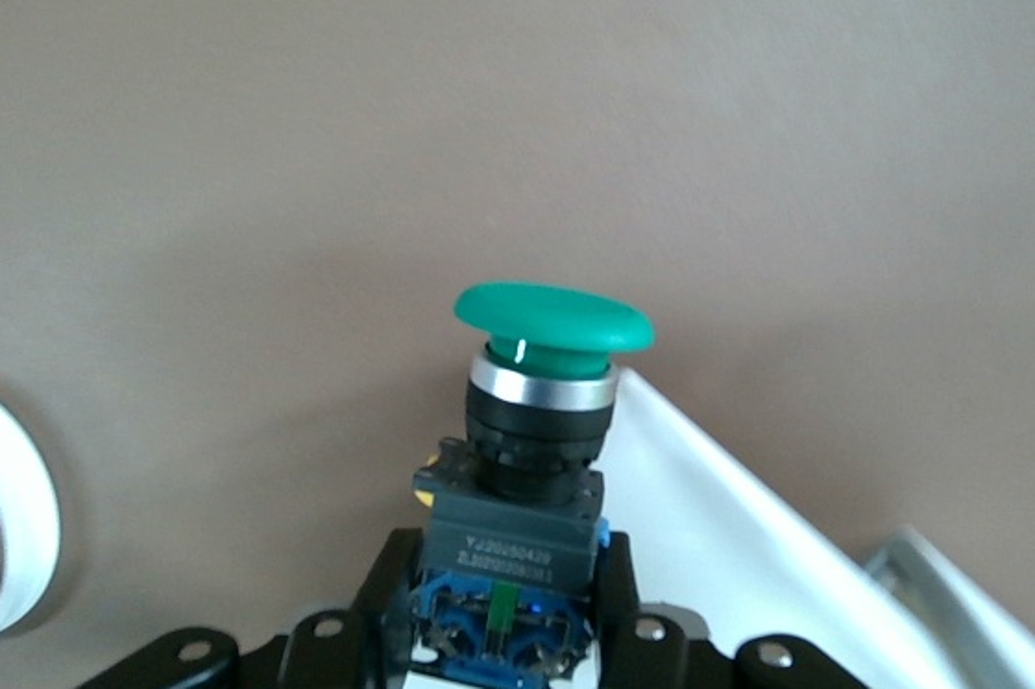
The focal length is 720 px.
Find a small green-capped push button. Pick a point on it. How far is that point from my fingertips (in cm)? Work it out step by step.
Where the fingertips would meet: at (512, 575), depth ≈ 16.4 cm
Small green-capped push button: at (551, 331), depth ≈ 13.0 cm
Forward = object depth - fingertip depth = 13.0 - 16.4 = -3.4 cm
Right of the fingertips ≈ 0.9 cm
Down from the fingertips ≈ -5.7 cm
Total distance = √(forward² + right² + down²) = √((-3.4)² + 0.9² + (-5.7)²) = 6.7 cm
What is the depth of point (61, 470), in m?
0.372
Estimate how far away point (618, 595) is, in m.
0.129
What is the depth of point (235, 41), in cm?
32.4
